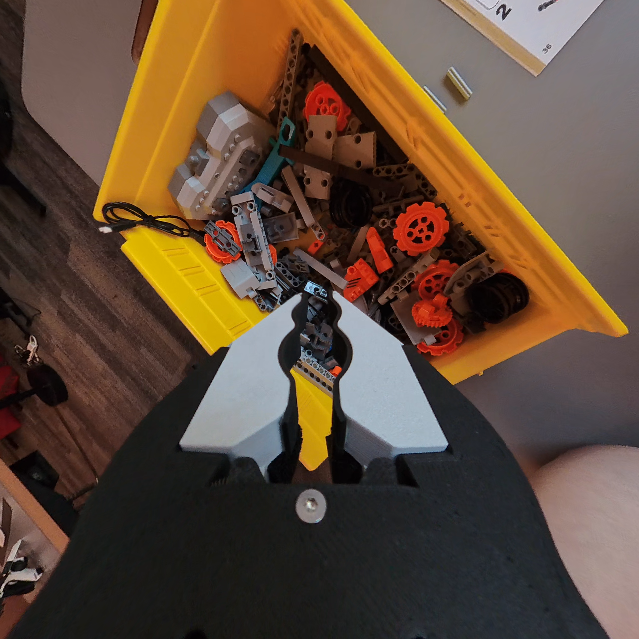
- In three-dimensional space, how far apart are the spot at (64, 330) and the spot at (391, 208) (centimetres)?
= 256.0
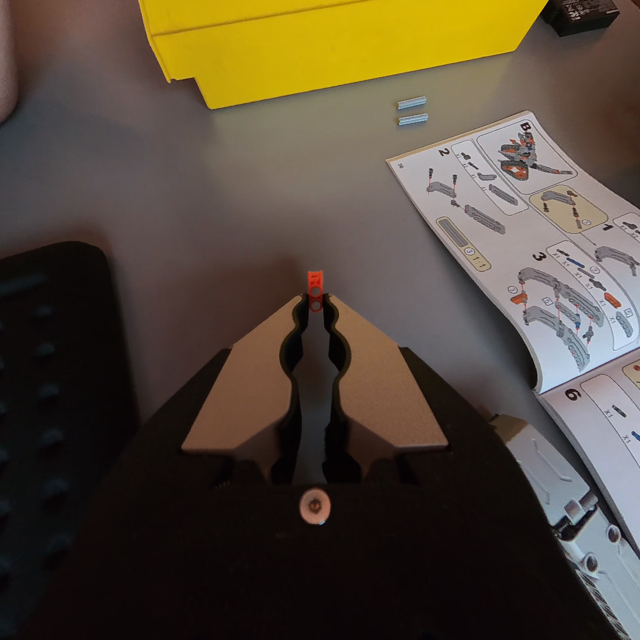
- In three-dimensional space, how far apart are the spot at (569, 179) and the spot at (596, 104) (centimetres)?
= 9.1
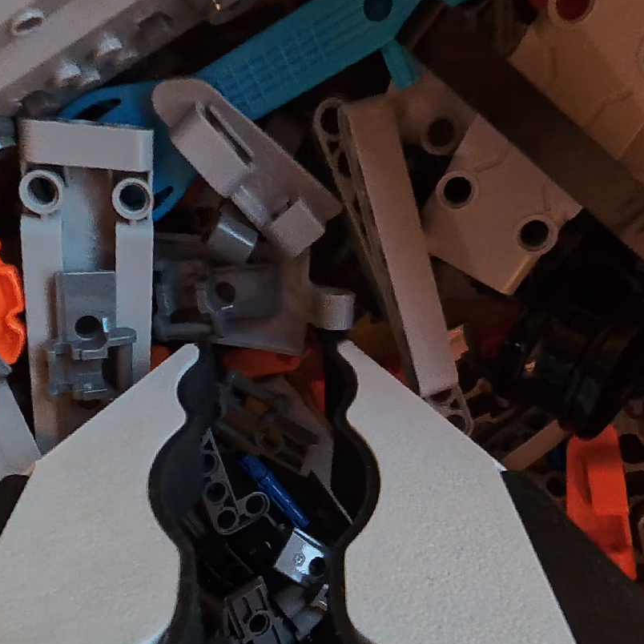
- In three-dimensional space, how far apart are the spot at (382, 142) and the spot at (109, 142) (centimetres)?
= 4.8
